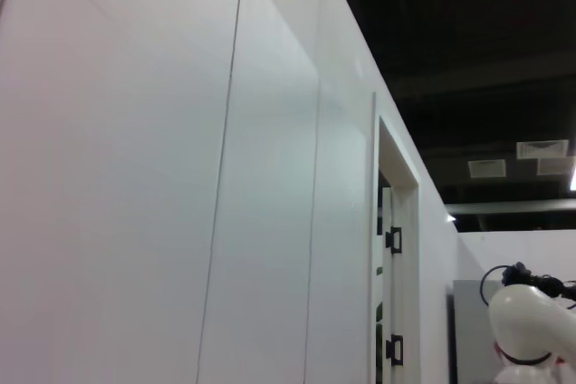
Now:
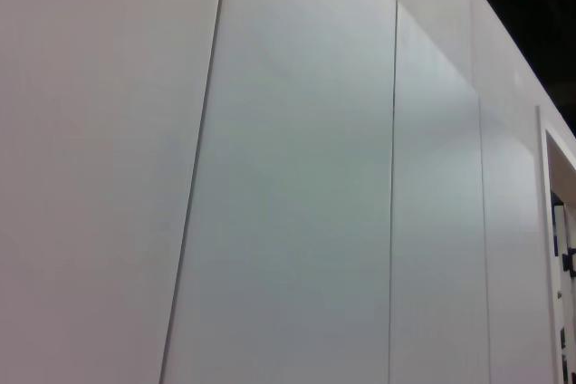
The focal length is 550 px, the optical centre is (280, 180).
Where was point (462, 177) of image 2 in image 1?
[296, 152]
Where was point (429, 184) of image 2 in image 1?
[262, 156]
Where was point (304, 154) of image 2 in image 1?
[120, 109]
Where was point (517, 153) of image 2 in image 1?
[351, 135]
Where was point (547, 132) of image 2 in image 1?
[380, 118]
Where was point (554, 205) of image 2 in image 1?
[382, 187]
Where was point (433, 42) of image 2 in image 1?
[278, 12]
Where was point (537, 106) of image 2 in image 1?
[374, 92]
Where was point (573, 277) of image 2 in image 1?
[393, 253]
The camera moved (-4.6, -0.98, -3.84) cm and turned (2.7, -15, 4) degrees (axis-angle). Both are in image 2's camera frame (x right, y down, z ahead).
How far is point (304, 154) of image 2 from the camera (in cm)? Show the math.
Match in image 1: (120, 109)
Lens distortion: small
Without the rotation = (120, 109) rotated by (-2.7, 15, -4) degrees = (265, 144)
Disparity in x = 265 - 304 = -39 px
Pixels from centre = 265 - 280 = -15 px
Depth = (focal length * move right - pixels from centre * move ahead) / disparity = (550 * (-4.6) - (-15) * (-3.84)) / (-39) = (-2530 - 57.6) / (-39) = -2587.6 / (-39) = 66.3 cm
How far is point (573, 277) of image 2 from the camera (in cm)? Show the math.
Match in image 1: (393, 253)
Lens distortion: small
Without the rotation = (393, 253) rotated by (-2.7, 15, -4) degrees = (564, 274)
Disparity in x = 564 - 573 = -9 px, too small to triangulate
Depth: about 214.6 cm
